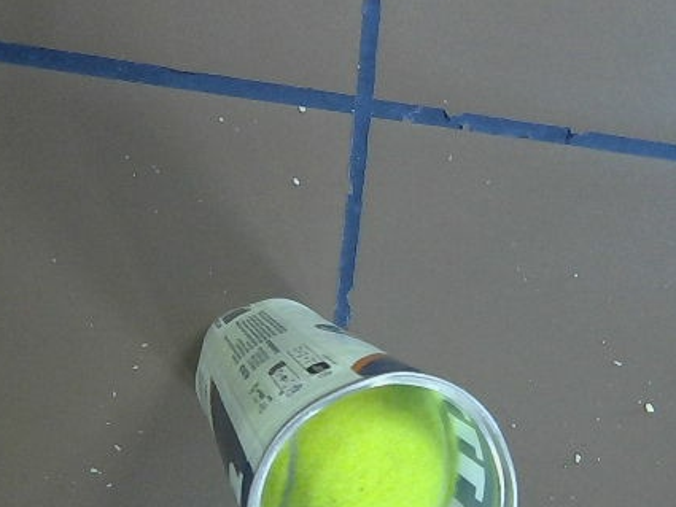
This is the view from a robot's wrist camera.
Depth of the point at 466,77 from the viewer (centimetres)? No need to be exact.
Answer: 41 centimeters.
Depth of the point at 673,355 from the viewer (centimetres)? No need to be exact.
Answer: 46 centimeters.
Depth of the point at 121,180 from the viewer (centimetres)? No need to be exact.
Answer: 37 centimeters.
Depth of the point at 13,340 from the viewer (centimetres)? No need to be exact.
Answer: 36 centimeters.
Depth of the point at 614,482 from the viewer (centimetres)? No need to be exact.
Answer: 46 centimeters.
